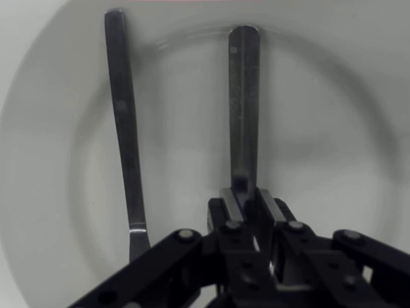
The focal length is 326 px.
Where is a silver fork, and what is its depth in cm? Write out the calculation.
Pixel: (244, 105)
Edges: (243, 26), (243, 205)
Size in pixels = 205 - 26 = 179 px
True size ≈ 8.9 cm
Distance from the camera = focal length · true size / size in pixels = 326 · 8.9 / 179 = 16.2 cm
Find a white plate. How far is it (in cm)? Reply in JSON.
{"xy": [38, 191], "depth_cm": 18.8}
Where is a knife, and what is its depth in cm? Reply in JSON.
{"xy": [126, 119], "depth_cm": 17.0}
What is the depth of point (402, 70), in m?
0.152
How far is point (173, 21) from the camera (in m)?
0.173
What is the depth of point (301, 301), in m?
0.089
